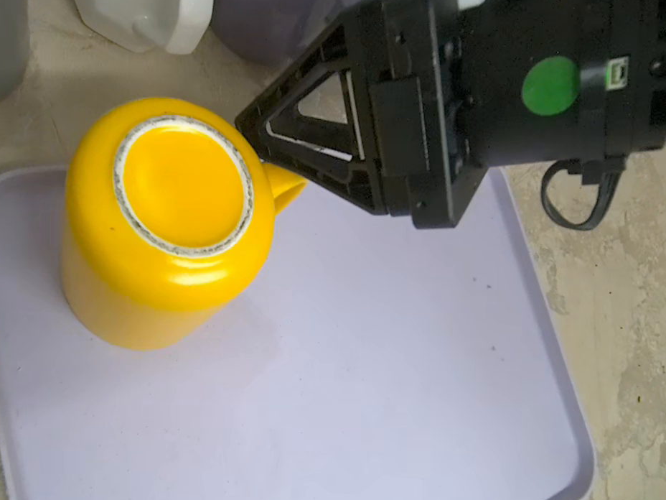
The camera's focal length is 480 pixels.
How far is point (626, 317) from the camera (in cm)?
45.0
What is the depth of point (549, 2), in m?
0.138
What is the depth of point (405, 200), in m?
0.169
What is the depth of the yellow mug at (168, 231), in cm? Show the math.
Real span ≈ 7.2 cm
Opposite edges: (66, 179), (255, 276)
Span in the image = √((255 − 66)² + (276 − 179)²) = 212 px
Depth = focal length × real span ÷ span in the image = 480 × 7.2 ÷ 212 = 16.3 cm
